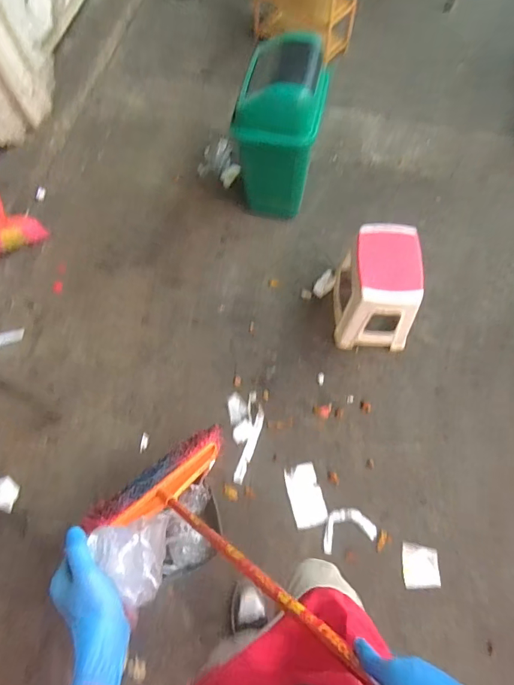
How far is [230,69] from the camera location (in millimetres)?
2193

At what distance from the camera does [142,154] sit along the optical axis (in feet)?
6.50

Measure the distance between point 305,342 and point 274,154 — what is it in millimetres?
686

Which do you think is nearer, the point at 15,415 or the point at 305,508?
the point at 305,508

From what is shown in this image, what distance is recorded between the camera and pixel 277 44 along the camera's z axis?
4.840ft

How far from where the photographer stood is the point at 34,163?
1.87 m

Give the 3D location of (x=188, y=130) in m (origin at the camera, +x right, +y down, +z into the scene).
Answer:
(-0.325, -1.003, 2.043)

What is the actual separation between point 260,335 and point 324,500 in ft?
2.04

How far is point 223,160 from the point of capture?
1958 mm

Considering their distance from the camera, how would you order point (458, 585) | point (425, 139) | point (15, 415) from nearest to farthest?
point (458, 585)
point (15, 415)
point (425, 139)

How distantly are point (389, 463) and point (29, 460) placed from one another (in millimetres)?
1227

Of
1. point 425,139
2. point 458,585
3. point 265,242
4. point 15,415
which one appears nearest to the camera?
point 458,585

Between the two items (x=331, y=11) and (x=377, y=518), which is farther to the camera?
(x=331, y=11)

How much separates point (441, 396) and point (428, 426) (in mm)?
120

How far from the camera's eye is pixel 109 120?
6.617ft

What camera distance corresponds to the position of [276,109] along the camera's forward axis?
136.0 centimetres

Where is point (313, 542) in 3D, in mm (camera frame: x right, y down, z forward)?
(178, 629, 1352)

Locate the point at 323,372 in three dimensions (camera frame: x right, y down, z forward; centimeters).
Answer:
(24.5, 11.1, 158.4)

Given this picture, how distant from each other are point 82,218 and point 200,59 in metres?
1.08

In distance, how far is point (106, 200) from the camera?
190.7cm

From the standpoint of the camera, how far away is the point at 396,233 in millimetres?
1416

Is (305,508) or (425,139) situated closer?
(305,508)

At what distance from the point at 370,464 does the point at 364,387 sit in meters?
0.27
